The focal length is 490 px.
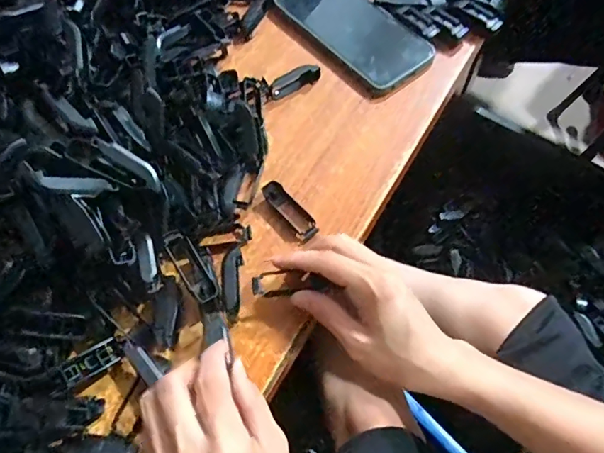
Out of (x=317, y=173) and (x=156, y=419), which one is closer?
(x=156, y=419)

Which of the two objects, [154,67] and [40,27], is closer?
[40,27]

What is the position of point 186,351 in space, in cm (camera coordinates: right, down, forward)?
(-8.0, 8.7, 34.4)

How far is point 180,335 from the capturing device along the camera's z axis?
0.35 meters

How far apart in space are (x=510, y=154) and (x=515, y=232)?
131mm

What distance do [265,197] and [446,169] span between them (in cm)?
52.7

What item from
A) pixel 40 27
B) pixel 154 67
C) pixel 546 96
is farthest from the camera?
pixel 546 96

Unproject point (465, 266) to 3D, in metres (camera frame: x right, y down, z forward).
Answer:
(0.271, 0.065, 0.813)

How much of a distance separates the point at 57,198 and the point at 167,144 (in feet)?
0.28

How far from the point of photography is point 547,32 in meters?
0.80

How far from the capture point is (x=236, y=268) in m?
0.36

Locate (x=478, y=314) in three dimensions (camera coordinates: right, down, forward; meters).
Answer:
(0.152, 0.075, 0.422)

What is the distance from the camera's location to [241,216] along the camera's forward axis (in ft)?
1.27

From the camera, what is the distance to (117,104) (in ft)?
1.21

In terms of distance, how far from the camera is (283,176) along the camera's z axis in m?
0.41

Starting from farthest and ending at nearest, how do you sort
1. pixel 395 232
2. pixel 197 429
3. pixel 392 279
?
pixel 395 232, pixel 392 279, pixel 197 429

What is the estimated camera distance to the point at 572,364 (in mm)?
384

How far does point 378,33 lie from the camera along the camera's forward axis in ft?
1.54

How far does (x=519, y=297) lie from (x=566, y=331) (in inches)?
1.73

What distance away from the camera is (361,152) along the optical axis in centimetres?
41.8

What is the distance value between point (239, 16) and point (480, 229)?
20.85 inches

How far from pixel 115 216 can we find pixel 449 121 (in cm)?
64.3

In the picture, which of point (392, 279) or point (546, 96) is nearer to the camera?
point (392, 279)
